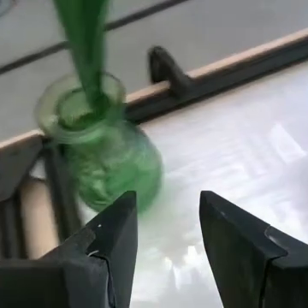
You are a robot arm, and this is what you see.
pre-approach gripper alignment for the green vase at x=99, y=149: Left by 3.7cm, up by 0.1cm
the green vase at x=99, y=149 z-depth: 17.1cm
